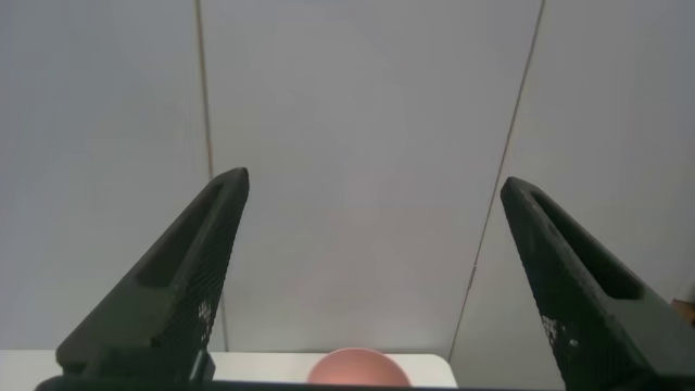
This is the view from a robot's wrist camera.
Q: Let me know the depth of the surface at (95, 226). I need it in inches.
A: Roughly 19.2 in
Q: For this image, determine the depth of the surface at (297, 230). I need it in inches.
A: Roughly 20.1 in
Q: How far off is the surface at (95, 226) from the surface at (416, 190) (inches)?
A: Roughly 17.8 in
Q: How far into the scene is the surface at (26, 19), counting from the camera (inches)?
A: Roughly 15.2 in
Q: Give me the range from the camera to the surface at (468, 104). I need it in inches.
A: Roughly 17.8 in
